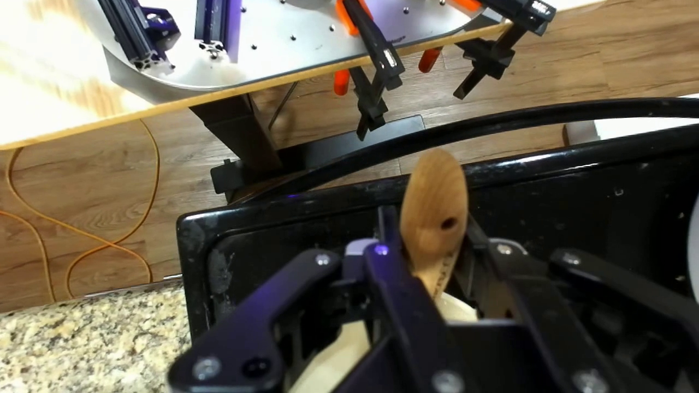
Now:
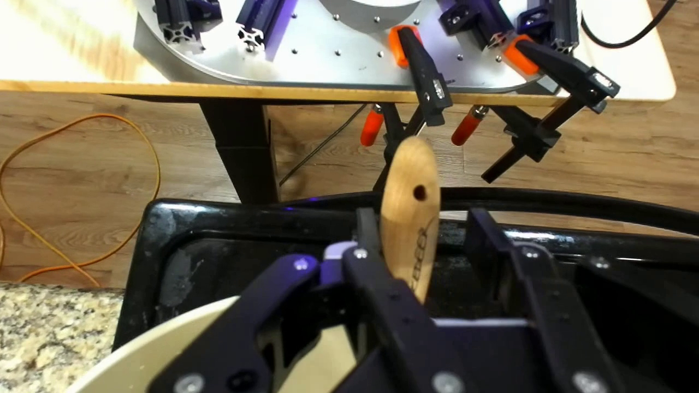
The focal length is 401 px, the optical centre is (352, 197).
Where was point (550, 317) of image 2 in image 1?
on the gripper
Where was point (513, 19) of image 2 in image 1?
out of view
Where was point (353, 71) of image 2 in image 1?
[310, 52]
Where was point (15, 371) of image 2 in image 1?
[123, 358]
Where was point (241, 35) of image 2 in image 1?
[202, 46]
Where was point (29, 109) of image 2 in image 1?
hidden
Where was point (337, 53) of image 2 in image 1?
[293, 38]
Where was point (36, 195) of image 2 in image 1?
[51, 190]
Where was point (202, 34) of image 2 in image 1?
[167, 52]
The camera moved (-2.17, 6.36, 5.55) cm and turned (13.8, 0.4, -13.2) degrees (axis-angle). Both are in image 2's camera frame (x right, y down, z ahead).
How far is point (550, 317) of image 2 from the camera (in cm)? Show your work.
In image 1: it moves with the camera, so can't triangulate
Estimated depth ≈ 8.9 cm
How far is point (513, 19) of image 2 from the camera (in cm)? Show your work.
In image 1: out of view, so can't triangulate
Estimated depth ≈ 41.4 cm
